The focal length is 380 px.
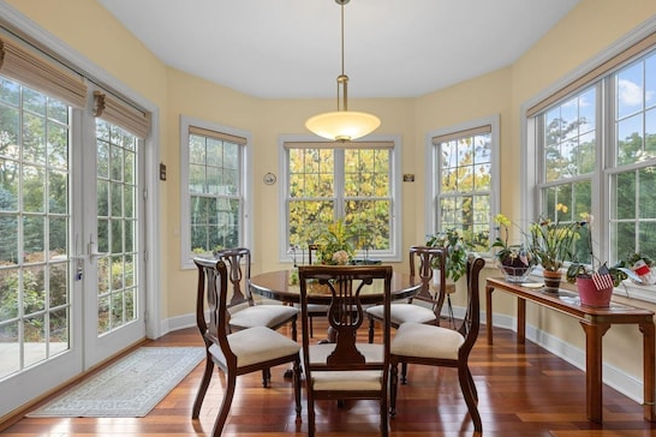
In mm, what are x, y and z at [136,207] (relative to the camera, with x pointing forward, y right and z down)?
(3730, -1857, -107)

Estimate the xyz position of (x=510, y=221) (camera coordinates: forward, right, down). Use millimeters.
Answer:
(3960, 1928, 35)

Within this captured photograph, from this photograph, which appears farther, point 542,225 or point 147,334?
point 147,334

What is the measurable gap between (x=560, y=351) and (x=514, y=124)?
90.5 inches

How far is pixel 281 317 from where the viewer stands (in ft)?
9.27

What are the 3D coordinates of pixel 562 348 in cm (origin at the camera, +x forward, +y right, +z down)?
(317, 202, 112)

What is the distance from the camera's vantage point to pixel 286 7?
3.03m

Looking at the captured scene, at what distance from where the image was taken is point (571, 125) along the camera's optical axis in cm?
324

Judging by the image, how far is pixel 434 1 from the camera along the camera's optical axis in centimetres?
294

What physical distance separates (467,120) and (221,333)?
12.2 ft

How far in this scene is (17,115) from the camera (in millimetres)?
2407

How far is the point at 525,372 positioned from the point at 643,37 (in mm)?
2441

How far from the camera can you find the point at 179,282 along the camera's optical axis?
4.20 meters

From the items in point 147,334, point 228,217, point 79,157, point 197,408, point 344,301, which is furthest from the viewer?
point 228,217

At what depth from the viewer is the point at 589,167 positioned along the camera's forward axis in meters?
2.97

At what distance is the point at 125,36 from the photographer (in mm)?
3393

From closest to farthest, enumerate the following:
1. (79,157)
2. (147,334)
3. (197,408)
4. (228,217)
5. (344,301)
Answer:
(344,301) → (197,408) → (79,157) → (147,334) → (228,217)

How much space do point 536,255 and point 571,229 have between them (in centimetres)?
34

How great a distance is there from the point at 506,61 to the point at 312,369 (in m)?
3.78

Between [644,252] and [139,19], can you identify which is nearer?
[644,252]

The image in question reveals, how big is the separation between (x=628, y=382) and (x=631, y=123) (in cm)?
176

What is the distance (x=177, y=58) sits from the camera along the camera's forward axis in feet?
12.9

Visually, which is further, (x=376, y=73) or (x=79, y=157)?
(x=376, y=73)
